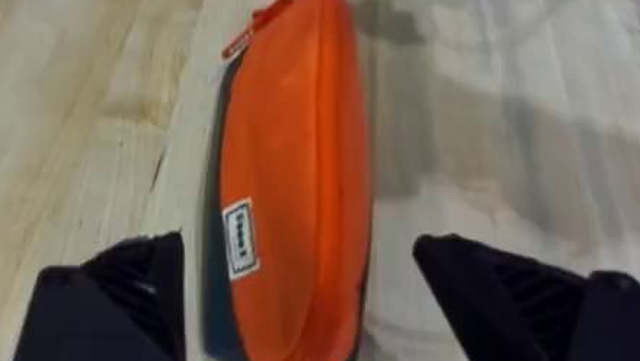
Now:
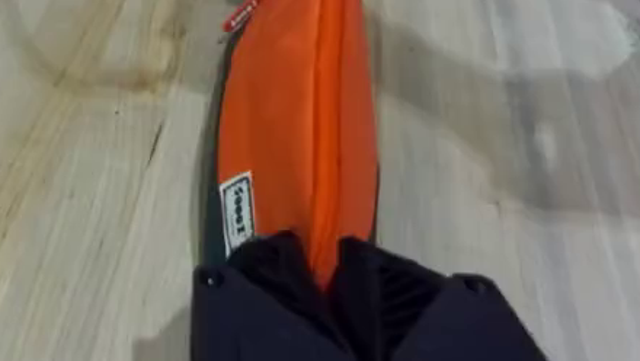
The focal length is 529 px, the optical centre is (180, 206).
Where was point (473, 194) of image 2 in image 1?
[467, 206]
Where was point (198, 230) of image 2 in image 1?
[198, 253]
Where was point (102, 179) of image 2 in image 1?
[108, 208]
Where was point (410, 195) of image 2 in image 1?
[404, 211]
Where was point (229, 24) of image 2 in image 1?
[227, 52]
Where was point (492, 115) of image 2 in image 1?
[487, 127]
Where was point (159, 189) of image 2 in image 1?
[161, 215]
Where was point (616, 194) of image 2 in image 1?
[614, 200]
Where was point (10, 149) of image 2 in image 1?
[23, 183]
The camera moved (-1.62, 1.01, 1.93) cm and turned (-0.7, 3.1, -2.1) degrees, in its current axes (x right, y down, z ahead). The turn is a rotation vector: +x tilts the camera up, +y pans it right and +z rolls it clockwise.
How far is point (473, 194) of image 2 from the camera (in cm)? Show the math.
In image 1: (467, 206)
Lens distortion: small
Without the rotation = (467, 206) rotated by (0.7, -3.1, 2.1) degrees = (431, 209)
Shift in x = 431 - 473 = -42 px
Pixels from centre = 431 - 180 = 251 px
Depth = (focal length * move right - pixels from centre * move ahead) / shift = (529 * (-1.62) - 251 * 1.93) / (-42) = (-856.98 - 484.43) / (-42) = -1341.41 / (-42) = 31.9 cm
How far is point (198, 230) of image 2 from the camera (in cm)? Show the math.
In image 1: (198, 253)
Lens distortion: small
Without the rotation = (198, 253) rotated by (0.7, -3.1, 2.1) degrees = (168, 247)
Shift in x = 168 - 198 = -30 px
Pixels from centre = 168 - 180 = -12 px
Depth = (focal length * move right - pixels from centre * move ahead) / shift = (529 * (-1.62) - (-12) * 1.93) / (-30) = (-856.98 - (-23.16)) / (-30) = -833.82 / (-30) = 27.8 cm
